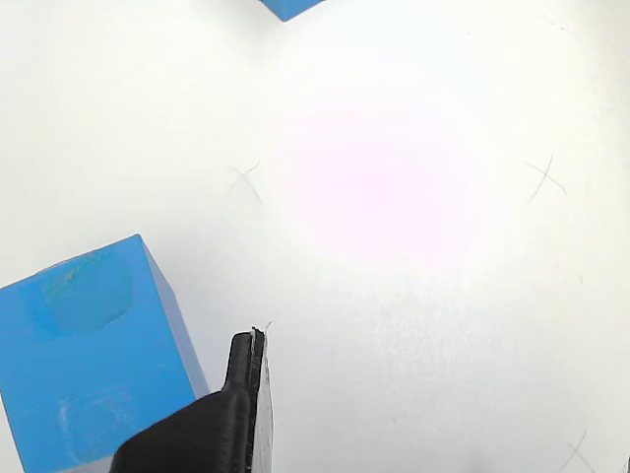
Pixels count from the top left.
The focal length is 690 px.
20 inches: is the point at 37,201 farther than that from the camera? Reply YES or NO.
NO
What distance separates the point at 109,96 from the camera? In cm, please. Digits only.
23.8
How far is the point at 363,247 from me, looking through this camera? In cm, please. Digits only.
22.1
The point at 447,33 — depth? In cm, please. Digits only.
25.6
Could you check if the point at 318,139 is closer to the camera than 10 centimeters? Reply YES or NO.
NO
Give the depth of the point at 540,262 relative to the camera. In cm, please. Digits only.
22.2
